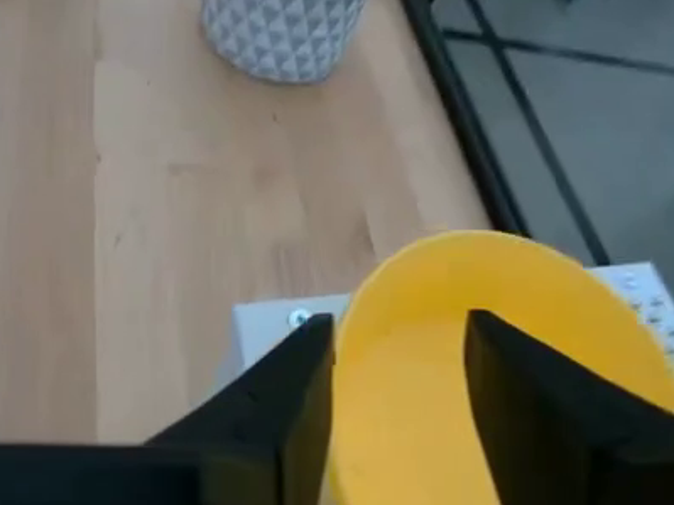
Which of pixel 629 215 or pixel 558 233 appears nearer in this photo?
pixel 558 233

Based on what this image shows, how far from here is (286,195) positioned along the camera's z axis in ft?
1.311

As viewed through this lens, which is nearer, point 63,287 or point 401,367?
point 401,367

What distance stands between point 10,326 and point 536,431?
0.986 ft

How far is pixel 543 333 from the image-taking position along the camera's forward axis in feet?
0.660

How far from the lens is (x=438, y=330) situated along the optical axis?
0.202 metres

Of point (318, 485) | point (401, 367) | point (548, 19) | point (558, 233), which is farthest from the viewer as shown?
point (548, 19)

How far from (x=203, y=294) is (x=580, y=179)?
1868 millimetres

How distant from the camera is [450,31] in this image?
214.9cm

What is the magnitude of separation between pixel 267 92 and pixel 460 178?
0.178 metres

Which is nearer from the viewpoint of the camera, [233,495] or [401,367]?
[233,495]

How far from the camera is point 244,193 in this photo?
38.8 cm

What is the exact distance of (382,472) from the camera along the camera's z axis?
177 millimetres

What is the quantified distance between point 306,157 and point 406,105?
128 mm

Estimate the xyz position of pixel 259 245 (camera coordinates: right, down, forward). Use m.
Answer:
(-0.052, -0.005, 0.370)

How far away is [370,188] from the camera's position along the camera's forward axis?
43.0 cm

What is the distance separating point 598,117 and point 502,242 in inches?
90.62

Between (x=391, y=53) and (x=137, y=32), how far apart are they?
0.766ft

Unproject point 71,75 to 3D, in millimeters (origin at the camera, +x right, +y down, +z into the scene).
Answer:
(-193, -129, 394)

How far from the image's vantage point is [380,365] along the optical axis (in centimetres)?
19.1

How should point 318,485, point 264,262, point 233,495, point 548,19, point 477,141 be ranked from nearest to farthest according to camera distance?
point 233,495
point 318,485
point 264,262
point 477,141
point 548,19

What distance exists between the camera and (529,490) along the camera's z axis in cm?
7.8

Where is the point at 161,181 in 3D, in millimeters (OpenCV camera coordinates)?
(-119, -48, 372)
